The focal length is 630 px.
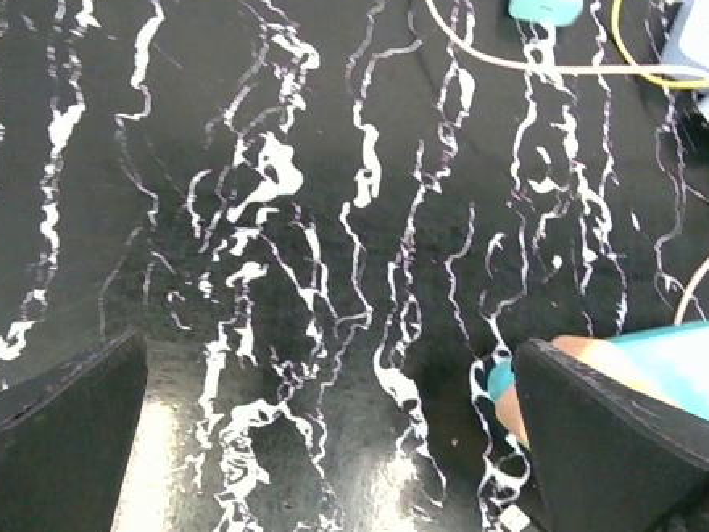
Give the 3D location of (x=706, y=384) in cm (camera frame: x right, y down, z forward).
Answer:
(18.3, 6.2, 32.8)

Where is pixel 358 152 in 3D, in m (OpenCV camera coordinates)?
(0.002, -0.068, 0.376)

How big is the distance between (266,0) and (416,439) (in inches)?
11.00

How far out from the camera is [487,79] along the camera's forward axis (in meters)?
0.40

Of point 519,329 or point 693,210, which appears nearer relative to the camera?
point 519,329

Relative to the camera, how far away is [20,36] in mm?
364

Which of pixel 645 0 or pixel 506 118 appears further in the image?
pixel 645 0

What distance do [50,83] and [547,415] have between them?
0.34m

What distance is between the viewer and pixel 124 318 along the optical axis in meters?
0.34

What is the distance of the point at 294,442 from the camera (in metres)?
0.34

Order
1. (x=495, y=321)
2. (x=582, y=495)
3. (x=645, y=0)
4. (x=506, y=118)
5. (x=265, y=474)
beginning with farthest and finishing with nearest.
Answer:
(x=645, y=0) > (x=506, y=118) > (x=495, y=321) > (x=265, y=474) > (x=582, y=495)

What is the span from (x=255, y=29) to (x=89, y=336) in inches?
8.15

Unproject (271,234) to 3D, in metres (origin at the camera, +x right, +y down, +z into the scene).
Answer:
(-0.047, -0.018, 0.358)

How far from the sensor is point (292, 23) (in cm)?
39.0

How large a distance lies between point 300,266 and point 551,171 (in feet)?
0.55

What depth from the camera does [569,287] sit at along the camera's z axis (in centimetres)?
37.5

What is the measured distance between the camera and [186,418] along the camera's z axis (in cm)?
33.0

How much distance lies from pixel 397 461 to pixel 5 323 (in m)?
0.22

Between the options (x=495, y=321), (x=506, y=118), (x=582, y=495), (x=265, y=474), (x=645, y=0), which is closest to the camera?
(x=582, y=495)

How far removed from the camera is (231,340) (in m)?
0.34

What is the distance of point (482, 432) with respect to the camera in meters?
0.35

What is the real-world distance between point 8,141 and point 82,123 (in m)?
0.04

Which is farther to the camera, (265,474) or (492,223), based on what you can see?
(492,223)
